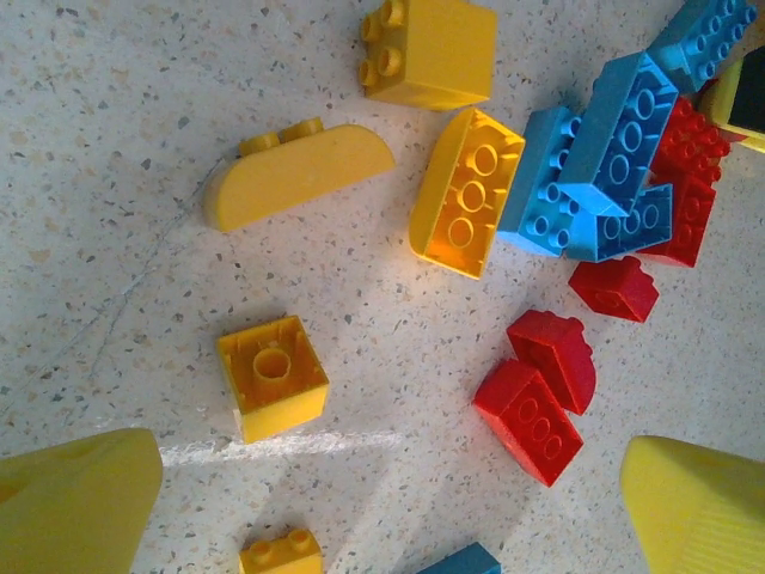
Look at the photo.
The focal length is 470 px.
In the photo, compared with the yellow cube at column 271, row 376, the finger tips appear lower.
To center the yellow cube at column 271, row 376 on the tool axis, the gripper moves 4 cm left and 3 cm down.
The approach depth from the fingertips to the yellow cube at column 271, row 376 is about 7 cm.
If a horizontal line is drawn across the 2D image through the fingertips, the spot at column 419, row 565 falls below it.
